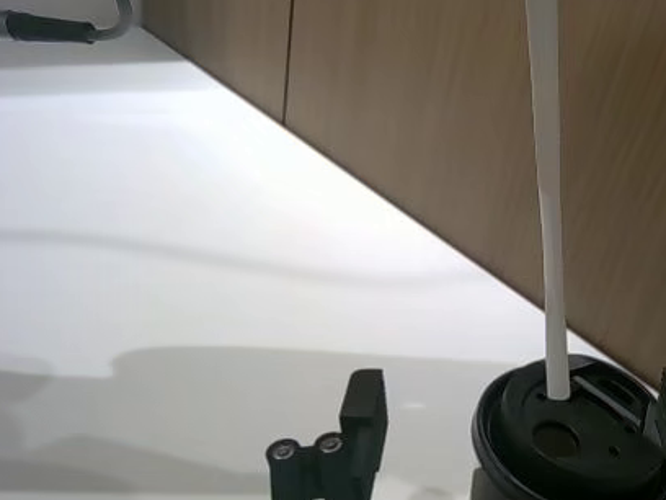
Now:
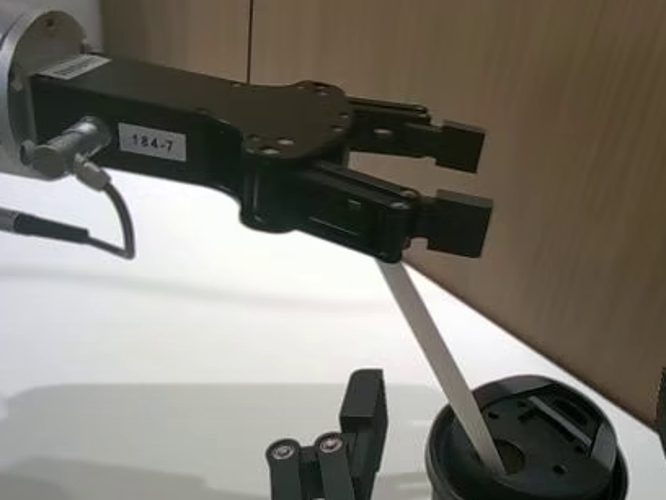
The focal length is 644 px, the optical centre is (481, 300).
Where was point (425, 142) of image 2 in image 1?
moved
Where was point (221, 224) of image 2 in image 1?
[261, 195]
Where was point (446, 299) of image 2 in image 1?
[483, 276]
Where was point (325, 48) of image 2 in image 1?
[369, 18]
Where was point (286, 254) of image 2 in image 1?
[325, 226]
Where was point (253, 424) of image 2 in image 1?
[295, 394]
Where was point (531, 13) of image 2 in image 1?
out of view
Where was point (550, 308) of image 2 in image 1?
[593, 288]
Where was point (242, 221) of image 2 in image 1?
moved
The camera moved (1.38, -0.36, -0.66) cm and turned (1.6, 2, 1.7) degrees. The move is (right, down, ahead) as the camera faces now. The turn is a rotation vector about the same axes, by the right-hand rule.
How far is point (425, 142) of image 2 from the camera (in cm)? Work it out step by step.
In image 1: it moved, so can't triangulate
Depth by eye ≈ 27.0 cm
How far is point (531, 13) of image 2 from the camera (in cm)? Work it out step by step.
In image 1: out of view, so can't triangulate
Depth by eye ≈ 44.3 cm
